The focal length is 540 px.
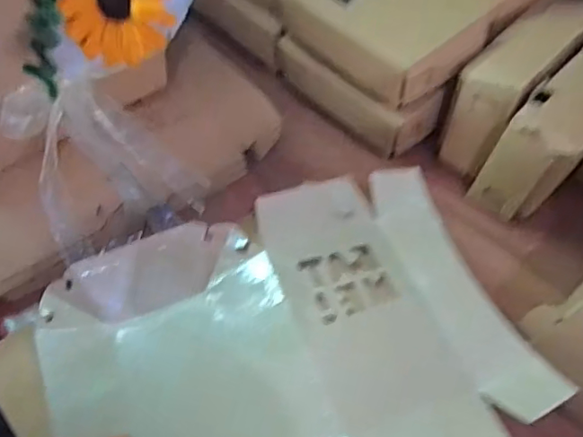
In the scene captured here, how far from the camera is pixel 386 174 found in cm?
42.5

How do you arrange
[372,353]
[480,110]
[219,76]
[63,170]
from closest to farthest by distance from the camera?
[372,353]
[63,170]
[480,110]
[219,76]

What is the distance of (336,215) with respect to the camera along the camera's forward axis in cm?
41.0

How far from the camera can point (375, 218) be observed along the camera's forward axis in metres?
0.41

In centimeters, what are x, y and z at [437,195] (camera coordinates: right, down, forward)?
(12.2, -1.8, 47.8)

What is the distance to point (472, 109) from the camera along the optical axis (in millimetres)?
443

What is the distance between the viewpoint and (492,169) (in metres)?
0.44

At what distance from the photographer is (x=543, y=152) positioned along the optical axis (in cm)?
40.1

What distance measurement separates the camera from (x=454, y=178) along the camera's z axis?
1.613 feet

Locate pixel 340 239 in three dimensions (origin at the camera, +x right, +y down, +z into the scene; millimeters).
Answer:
(34, 16, 397)

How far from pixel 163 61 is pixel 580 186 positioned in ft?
1.24

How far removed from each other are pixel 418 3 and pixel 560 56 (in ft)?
0.38

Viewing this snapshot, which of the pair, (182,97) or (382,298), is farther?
(182,97)

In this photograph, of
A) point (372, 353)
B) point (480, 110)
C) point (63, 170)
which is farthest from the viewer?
point (480, 110)

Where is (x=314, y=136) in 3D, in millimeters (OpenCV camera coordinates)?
(20, -73, 511)

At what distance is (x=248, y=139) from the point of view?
48.4cm

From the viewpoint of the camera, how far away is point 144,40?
13.74 inches

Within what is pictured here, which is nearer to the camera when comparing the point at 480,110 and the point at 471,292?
the point at 471,292

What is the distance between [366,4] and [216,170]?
17.7 centimetres

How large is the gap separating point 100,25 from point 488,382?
12.77 inches

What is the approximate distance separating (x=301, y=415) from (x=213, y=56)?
32.7cm

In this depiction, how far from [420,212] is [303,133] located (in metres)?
0.15

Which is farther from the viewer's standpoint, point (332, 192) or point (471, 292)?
point (332, 192)
